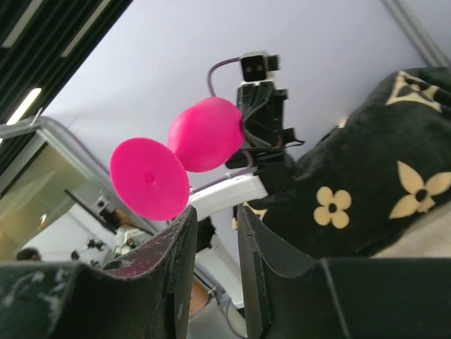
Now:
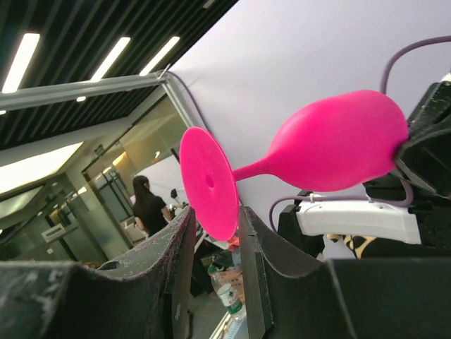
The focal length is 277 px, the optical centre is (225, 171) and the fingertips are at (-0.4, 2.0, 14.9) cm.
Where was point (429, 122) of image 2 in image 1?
[248, 106]
